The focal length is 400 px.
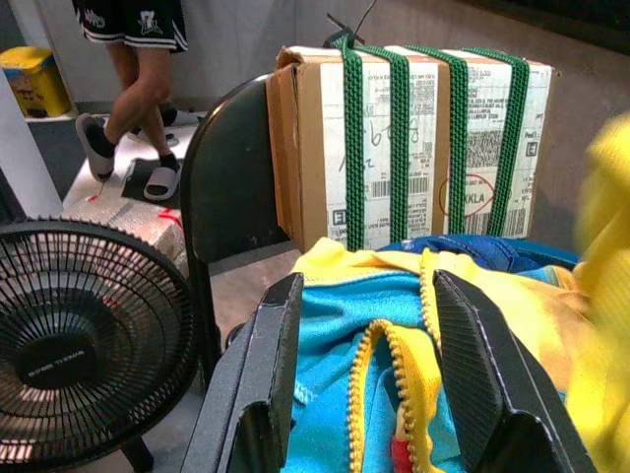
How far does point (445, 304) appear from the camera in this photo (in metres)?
0.10

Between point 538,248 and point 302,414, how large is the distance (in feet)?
0.81

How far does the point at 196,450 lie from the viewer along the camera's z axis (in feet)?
0.20

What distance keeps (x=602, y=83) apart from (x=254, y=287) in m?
0.89

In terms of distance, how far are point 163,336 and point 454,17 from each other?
0.72 m

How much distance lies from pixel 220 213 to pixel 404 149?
0.20m

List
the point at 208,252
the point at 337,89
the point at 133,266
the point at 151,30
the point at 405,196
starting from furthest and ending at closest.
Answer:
the point at 151,30 > the point at 133,266 > the point at 208,252 > the point at 405,196 > the point at 337,89

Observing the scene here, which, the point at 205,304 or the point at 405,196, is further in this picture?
the point at 205,304

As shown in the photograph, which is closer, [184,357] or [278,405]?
[278,405]

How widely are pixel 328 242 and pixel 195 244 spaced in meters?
0.21

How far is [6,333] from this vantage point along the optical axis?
44.9 cm

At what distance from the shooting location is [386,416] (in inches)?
5.96

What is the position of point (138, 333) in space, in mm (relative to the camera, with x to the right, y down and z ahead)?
(-237, 126, 521)

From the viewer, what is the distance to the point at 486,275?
189 mm

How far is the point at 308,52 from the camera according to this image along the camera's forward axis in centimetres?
31.9

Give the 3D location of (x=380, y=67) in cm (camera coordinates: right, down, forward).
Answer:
(4.6, -12.9, 31.0)

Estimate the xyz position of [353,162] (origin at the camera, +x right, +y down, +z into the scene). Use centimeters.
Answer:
(2.6, -5.9, 32.2)

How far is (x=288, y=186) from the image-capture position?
14.07 inches

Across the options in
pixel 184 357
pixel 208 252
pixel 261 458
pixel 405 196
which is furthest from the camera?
pixel 184 357

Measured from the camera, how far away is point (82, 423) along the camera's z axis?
1.744 feet

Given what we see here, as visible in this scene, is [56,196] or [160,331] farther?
[56,196]

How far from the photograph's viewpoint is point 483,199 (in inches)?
14.47

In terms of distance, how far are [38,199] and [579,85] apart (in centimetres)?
117.7
